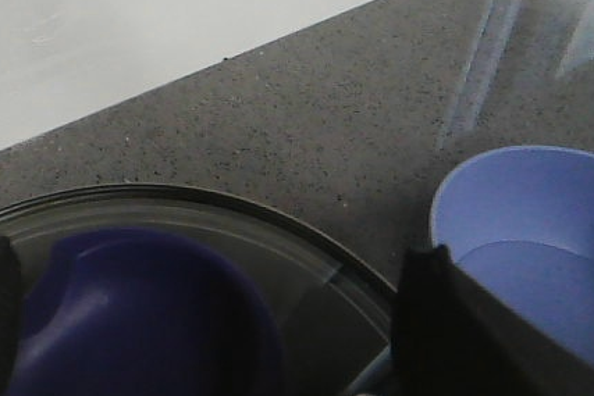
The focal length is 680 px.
Q1. Is the gap between the fingertips and the blue knob near 141,349 smaller than 2 cm?
A1. no

